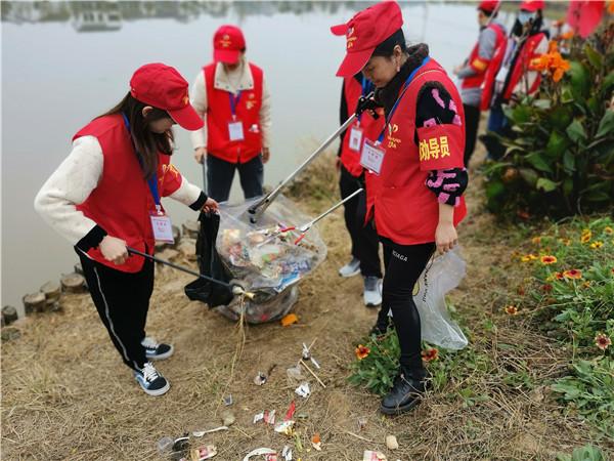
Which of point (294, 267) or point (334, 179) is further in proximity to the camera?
point (334, 179)

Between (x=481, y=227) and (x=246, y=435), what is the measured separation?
2583 millimetres

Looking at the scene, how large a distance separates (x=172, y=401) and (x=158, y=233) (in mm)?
916

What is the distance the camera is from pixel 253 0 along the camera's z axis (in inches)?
419

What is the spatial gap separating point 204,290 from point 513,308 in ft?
5.34

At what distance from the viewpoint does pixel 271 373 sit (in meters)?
2.54

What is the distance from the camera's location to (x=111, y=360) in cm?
278

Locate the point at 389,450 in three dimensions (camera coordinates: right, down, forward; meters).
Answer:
(0.36, 0.95, 2.02)

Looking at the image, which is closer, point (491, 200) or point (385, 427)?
point (385, 427)

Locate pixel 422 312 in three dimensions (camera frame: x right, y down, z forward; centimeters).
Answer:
(57, 41, 231)

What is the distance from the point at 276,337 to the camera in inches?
111

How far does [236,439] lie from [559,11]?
598 inches

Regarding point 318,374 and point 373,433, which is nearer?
point 373,433

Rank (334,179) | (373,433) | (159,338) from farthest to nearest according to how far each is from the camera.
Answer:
(334,179), (159,338), (373,433)

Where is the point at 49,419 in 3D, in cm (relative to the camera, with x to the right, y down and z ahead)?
(-131, 96, 237)

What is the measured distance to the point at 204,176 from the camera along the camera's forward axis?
3598mm

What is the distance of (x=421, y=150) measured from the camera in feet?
5.57

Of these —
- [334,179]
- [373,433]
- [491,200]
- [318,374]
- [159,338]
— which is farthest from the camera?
[334,179]

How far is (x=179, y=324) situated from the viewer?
3059mm

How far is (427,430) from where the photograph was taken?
2.00 m

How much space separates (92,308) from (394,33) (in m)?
2.82

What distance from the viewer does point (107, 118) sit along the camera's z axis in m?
1.90

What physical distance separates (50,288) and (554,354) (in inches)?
129
